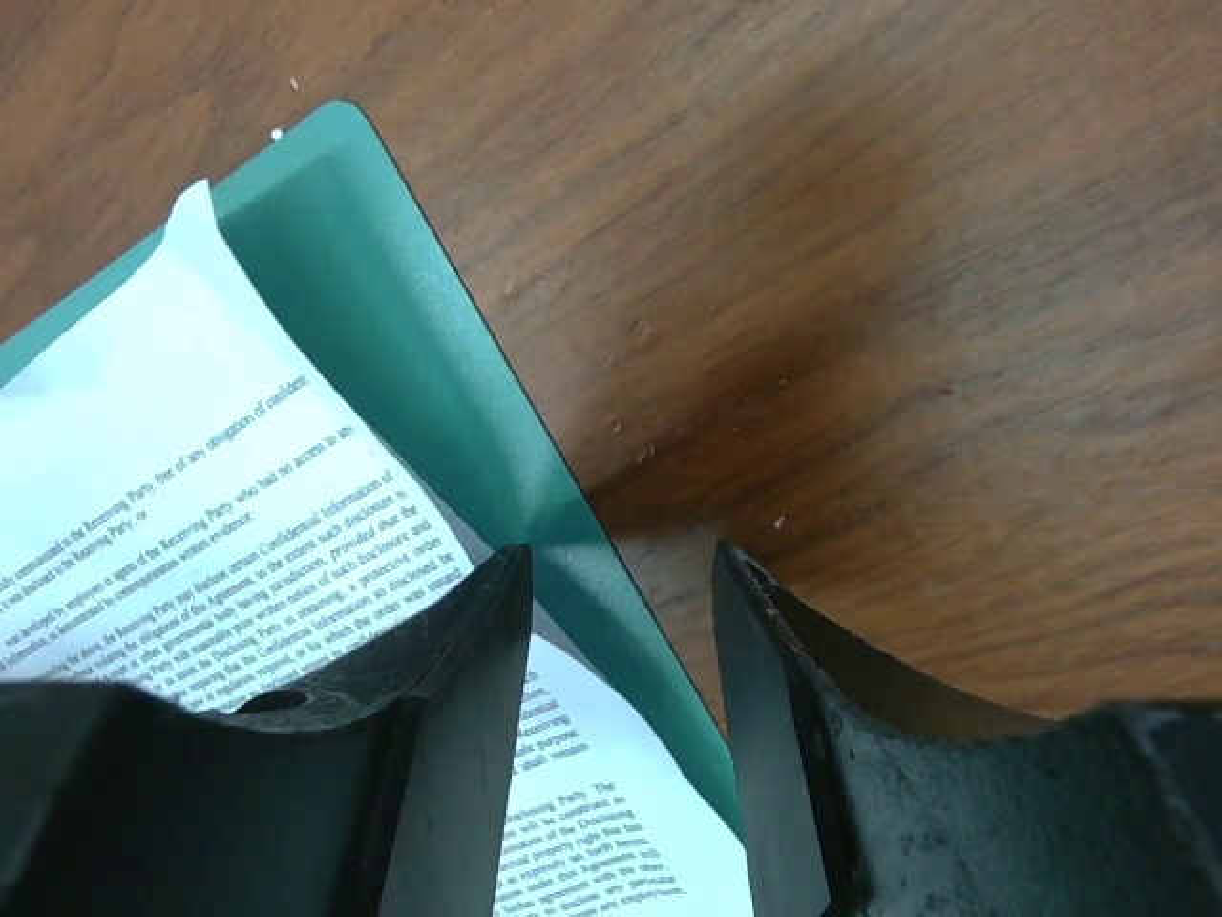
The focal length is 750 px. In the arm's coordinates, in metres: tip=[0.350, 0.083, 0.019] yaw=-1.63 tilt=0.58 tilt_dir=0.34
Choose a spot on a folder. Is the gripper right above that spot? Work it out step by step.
Folder: pixel (340, 253)
Going straight down, the gripper lands at: (626, 548)
Gap right in the picture ≈ -0.056 m
Gap up in the picture ≈ 0.059 m
Picture right, in the arm's axes = (cos(yaw), sin(yaw)) = (cos(-1.63), sin(-1.63)) = (-0.059, -0.998)
Picture up, in the arm's axes = (-sin(yaw), cos(yaw)) = (0.998, -0.059)
Move = gap right * picture right + gap up * picture up = -0.056 * (-0.059, -0.998) + 0.059 * (0.998, -0.059) = (0.062, 0.052) m
Goal = tip + move = (0.350, 0.083) + (0.062, 0.052) = (0.412, 0.135) m
Length of the move = sqrt(0.062^2 + 0.052^2) = 0.081 m
Lined up (within 0.02 m)? 0.081 >= 0.02, so no
